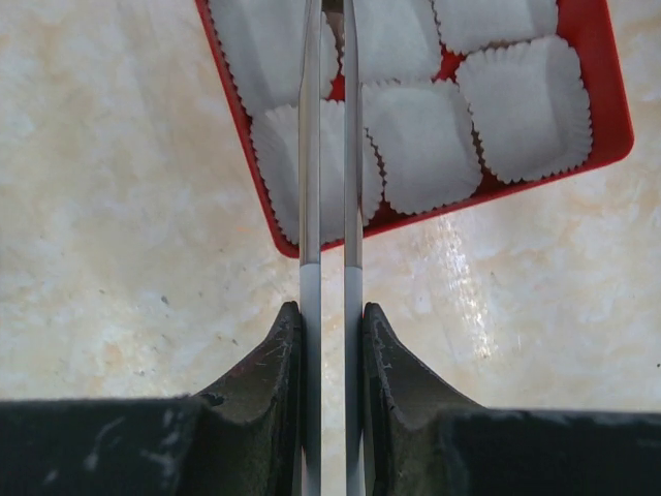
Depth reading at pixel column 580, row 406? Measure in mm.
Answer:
~313 millimeters.
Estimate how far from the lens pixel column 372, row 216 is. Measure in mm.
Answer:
~284 millimeters.
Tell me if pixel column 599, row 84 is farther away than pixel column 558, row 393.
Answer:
No.
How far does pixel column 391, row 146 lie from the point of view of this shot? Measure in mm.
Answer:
~283 millimeters.
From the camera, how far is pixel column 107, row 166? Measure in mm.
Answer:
~303 millimeters.
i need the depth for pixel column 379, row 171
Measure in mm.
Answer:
~277 millimeters.
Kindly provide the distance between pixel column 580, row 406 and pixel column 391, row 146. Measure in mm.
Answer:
~231 millimeters.
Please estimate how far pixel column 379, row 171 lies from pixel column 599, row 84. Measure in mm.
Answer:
~132 millimeters.
